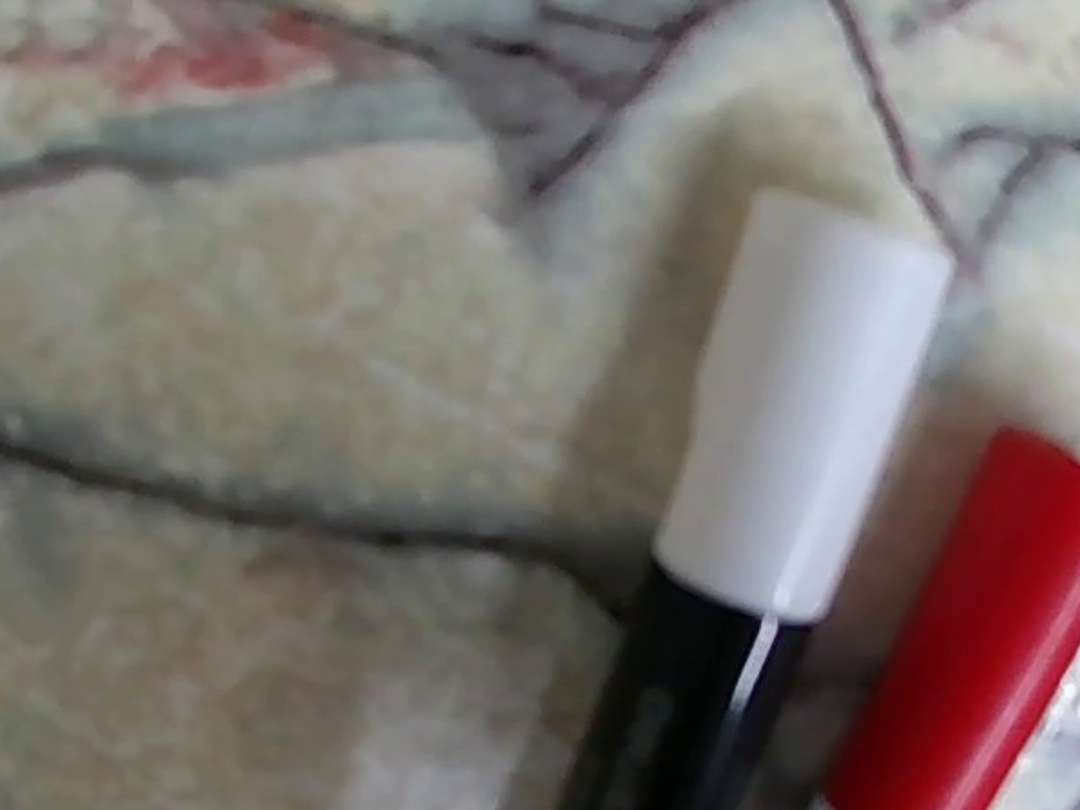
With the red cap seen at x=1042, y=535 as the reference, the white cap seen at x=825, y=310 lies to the left in the picture.
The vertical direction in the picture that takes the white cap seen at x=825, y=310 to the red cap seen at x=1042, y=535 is down.
